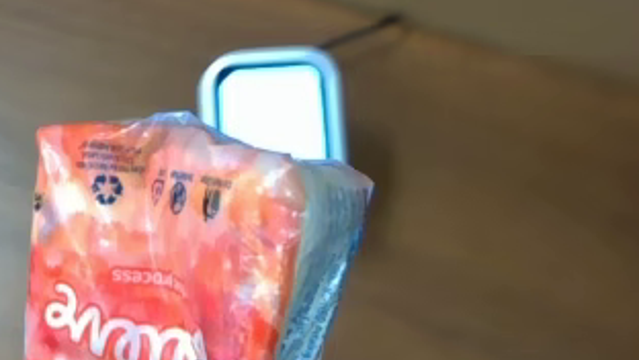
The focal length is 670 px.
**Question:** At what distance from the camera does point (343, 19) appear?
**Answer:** The range from the camera to point (343, 19) is 55.1 cm.

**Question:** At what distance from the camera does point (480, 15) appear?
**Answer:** The range from the camera to point (480, 15) is 52.7 cm.

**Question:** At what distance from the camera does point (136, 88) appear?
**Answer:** The range from the camera to point (136, 88) is 51.1 cm.

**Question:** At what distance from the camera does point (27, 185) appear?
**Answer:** The range from the camera to point (27, 185) is 47.4 cm.

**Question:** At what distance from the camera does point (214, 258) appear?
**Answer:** The range from the camera to point (214, 258) is 8.9 cm.

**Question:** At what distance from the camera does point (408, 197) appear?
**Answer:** The range from the camera to point (408, 197) is 49.6 cm.

